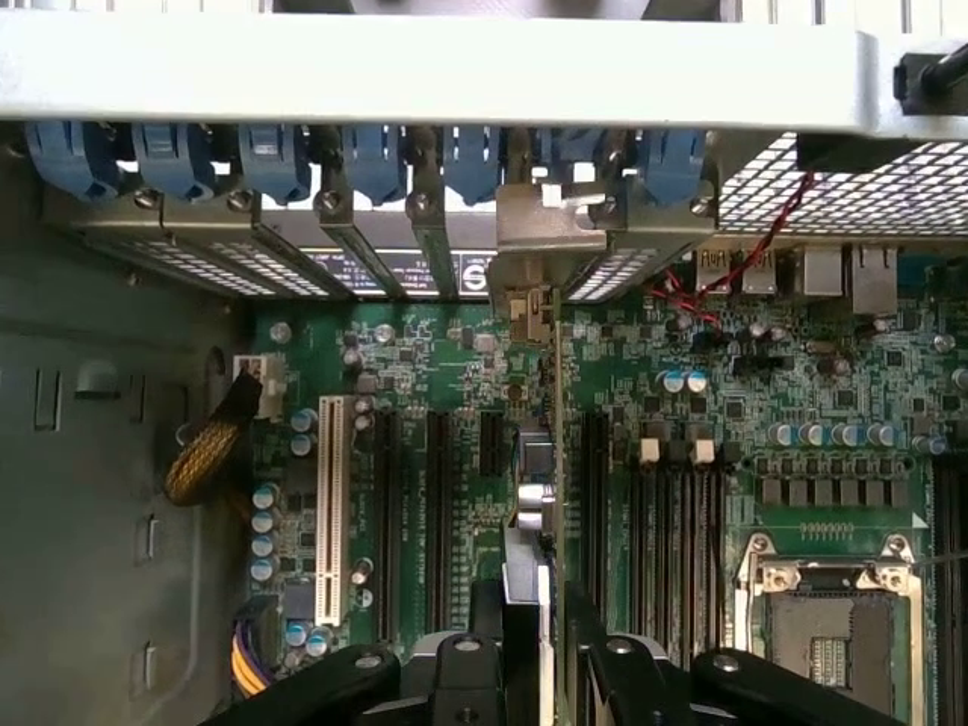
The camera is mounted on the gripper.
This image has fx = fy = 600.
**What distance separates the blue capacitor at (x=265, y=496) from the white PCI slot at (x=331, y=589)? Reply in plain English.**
The straight-line distance between the blue capacitor at (x=265, y=496) and the white PCI slot at (x=331, y=589) is 4.4 centimetres.

